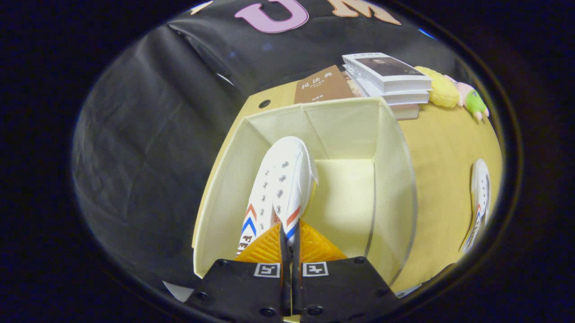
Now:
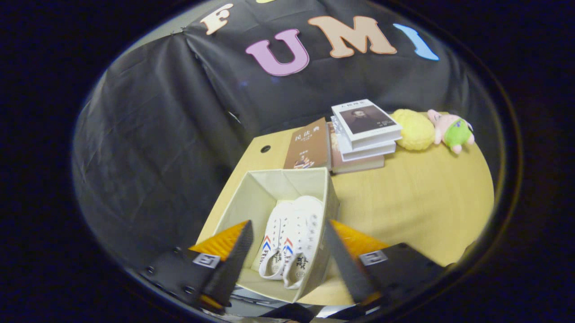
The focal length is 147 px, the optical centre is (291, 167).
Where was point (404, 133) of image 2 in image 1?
[433, 85]
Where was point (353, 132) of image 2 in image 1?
[381, 74]
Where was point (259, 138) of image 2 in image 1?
[256, 95]
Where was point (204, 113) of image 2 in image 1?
[189, 79]
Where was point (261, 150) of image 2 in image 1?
[260, 106]
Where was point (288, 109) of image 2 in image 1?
[287, 64]
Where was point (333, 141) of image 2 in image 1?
[353, 87]
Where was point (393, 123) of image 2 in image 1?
[421, 73]
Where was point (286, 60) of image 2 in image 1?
[282, 18]
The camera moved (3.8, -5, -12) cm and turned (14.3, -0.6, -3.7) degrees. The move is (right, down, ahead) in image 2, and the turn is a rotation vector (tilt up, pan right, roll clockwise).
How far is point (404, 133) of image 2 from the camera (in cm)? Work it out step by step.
Match in image 1: (433, 85)
Lens distortion: too large to triangulate
Estimated depth ≈ 34.2 cm
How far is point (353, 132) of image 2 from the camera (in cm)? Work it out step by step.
Match in image 1: (381, 74)
Lens distortion: too large to triangulate
Estimated depth ≈ 38.0 cm
